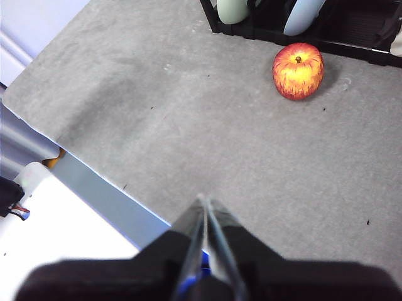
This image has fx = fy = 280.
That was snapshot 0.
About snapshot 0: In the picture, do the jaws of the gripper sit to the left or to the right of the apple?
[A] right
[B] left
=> B
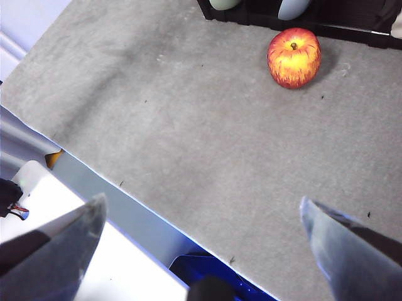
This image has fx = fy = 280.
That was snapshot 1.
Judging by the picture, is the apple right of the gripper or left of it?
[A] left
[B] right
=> B
